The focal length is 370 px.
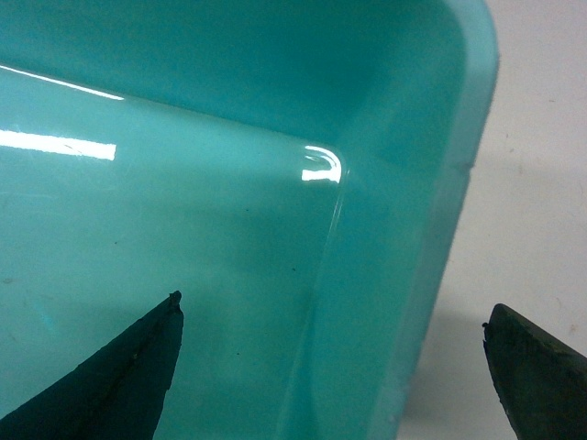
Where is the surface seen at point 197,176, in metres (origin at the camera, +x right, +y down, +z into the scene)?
(-0.041, -0.020, 0.146)

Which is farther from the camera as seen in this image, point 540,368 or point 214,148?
point 214,148

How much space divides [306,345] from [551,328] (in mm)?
96

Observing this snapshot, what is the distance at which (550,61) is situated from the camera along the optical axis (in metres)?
0.14

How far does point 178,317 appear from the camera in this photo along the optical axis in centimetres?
9.8

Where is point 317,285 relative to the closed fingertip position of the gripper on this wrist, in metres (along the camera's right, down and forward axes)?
(-0.002, 0.000, 0.044)

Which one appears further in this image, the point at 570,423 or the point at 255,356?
the point at 255,356

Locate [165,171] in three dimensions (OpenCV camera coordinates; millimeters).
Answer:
(-54, -22, 146)

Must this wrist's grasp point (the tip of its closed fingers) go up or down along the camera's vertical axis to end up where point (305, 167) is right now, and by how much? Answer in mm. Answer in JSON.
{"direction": "up", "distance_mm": 46}

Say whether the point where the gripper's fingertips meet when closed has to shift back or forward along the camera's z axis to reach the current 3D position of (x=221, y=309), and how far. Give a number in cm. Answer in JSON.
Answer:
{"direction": "forward", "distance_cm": 4.7}

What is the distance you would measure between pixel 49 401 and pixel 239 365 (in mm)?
91

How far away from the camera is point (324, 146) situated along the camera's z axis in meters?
0.14

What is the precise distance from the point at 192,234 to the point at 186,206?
1.1 centimetres

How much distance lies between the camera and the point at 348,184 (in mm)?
137

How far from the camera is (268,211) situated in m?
0.14

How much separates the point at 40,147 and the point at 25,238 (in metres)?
0.04

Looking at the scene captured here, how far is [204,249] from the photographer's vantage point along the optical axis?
147 mm

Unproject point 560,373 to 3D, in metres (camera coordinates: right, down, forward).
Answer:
(0.053, 0.030, 0.074)

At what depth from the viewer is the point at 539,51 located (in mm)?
140

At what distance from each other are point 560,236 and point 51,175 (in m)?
0.20

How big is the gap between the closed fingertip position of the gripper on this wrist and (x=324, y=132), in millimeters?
68

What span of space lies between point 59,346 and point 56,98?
0.333 feet

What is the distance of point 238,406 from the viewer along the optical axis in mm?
150

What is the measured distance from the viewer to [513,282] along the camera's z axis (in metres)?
0.14
